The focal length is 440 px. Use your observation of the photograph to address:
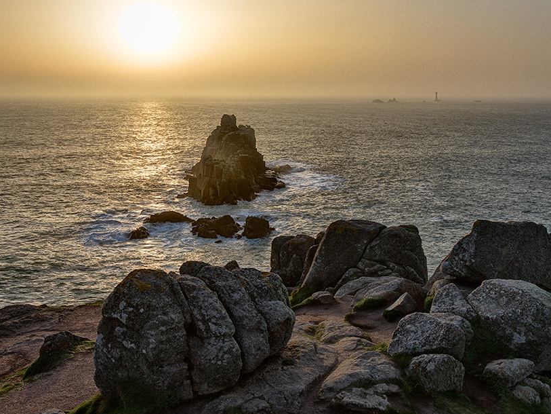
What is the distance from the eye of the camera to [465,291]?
71.0 ft

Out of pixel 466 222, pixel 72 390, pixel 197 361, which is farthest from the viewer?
pixel 466 222

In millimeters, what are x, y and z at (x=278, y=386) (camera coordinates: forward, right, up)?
(15670, 126, -6437)

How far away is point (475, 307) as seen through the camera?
19.1 metres

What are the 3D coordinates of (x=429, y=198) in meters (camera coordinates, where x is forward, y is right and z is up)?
(70.45, 24.92, 1.35)

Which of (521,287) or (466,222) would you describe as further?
(466,222)

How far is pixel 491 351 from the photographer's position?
17.7m

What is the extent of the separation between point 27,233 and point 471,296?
5650cm

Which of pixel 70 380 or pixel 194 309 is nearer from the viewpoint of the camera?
pixel 194 309

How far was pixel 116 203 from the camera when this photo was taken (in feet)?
236

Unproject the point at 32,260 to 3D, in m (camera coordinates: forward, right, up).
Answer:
(49.59, -27.20, -5.98)

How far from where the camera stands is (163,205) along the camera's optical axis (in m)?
70.8

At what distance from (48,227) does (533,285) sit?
5898 cm

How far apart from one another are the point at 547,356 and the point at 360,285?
12.6 m

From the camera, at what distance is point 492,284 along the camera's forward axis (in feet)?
63.5

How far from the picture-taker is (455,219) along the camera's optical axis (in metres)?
58.7

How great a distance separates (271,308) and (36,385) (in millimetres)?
11164

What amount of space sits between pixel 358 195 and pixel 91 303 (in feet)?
161

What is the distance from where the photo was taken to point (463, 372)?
1613 cm

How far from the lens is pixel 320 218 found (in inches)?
2418

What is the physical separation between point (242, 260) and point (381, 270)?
20714 mm

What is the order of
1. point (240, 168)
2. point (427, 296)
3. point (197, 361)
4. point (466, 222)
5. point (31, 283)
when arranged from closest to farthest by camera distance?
point (197, 361) → point (427, 296) → point (31, 283) → point (466, 222) → point (240, 168)

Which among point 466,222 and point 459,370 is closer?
point 459,370
